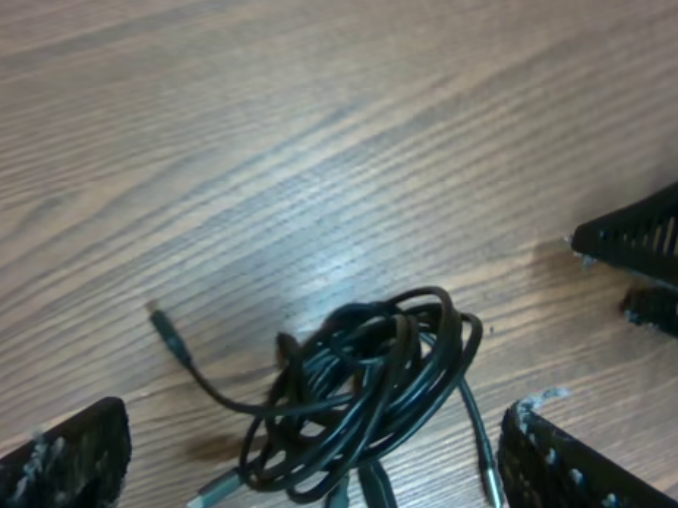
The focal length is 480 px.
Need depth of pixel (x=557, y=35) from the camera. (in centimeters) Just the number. 32.5
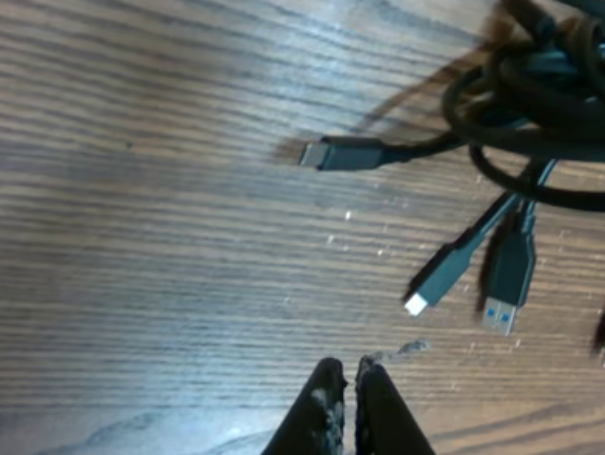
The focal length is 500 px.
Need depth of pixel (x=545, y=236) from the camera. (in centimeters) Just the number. 20.0
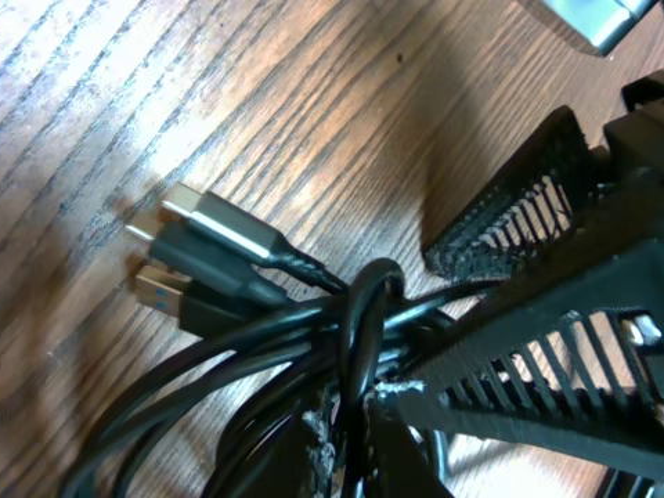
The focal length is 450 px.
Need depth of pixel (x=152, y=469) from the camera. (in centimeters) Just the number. 14.6
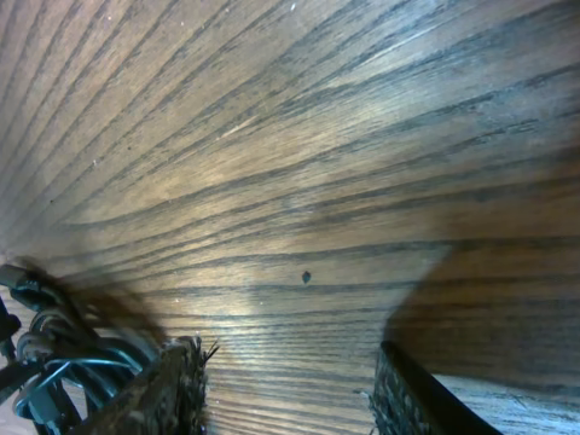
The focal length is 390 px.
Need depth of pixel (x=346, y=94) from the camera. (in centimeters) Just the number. 7.8
